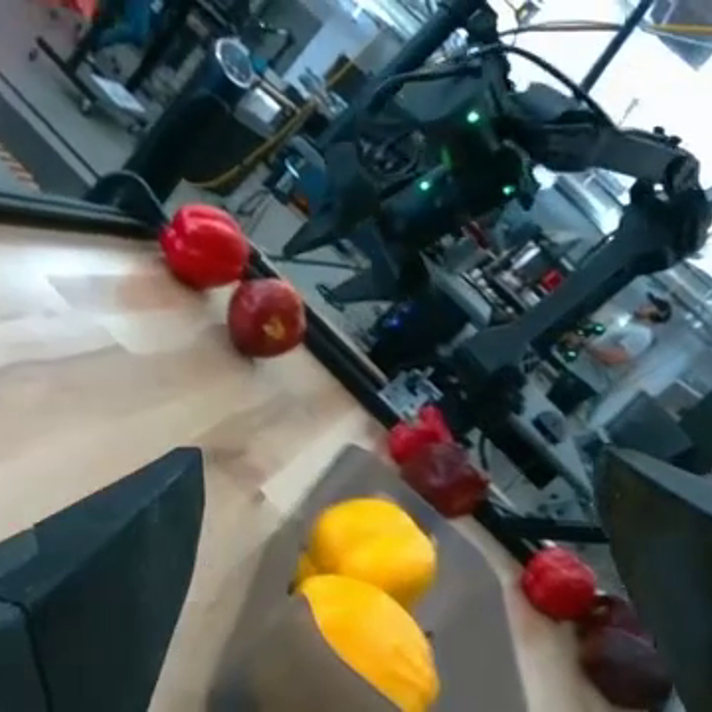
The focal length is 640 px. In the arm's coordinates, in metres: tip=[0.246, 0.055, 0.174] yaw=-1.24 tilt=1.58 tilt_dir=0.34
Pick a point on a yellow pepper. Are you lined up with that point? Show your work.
Yellow pepper: at (368, 542)
Going straight down, the gripper lands: below the image
Error right in the image ≈ 0.109 m
Error up in the image ≈ 0.210 m
Image right, in the arm's axes = (cos(yaw), sin(yaw)) = (cos(-1.24), sin(-1.24)) = (0.325, -0.946)
Image up, in the arm's axes = (-sin(yaw), cos(yaw)) = (0.946, 0.325)
Move = error right × image right + error up × image up = 0.109 × (0.325, -0.946) + 0.210 × (0.946, 0.325) = (0.234, -0.035) m
Target = tip + move = (0.246, 0.055) + (0.234, -0.035) = (0.480, 0.020) m
Distance to move = √(0.234² + (-0.035)²) = 0.237 m
Lined up (within 0.02 m)? 0.237 ≥ 0.02, so no
